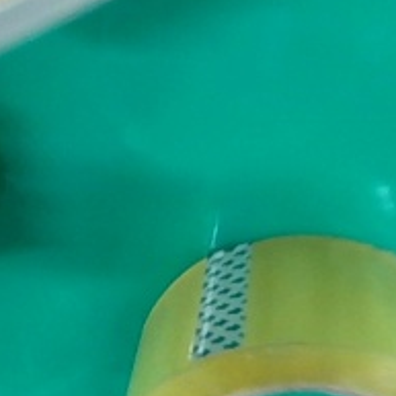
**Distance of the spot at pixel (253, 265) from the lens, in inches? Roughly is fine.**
9 inches

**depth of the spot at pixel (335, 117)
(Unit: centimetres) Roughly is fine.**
21 centimetres

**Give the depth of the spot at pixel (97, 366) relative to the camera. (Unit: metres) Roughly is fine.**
0.26 metres

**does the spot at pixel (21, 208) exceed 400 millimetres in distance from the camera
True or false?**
False

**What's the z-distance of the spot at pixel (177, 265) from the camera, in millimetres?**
241 millimetres

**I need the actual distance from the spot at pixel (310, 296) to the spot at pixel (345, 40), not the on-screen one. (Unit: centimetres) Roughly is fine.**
7 centimetres

